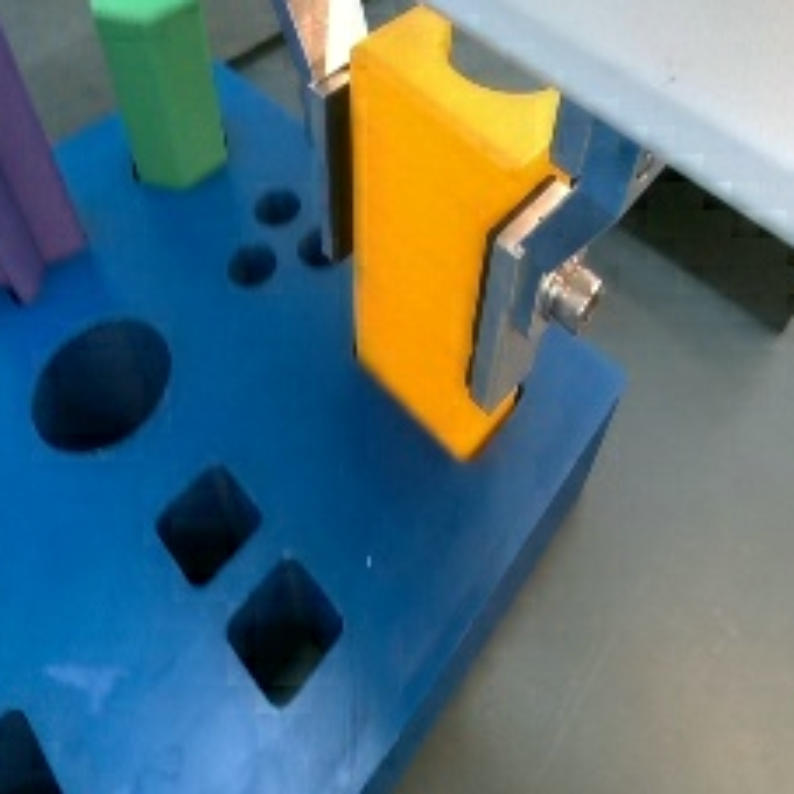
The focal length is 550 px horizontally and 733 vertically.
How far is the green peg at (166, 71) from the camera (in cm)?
19.6
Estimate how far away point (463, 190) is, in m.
0.111
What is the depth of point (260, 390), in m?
0.167
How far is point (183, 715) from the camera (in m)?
0.123
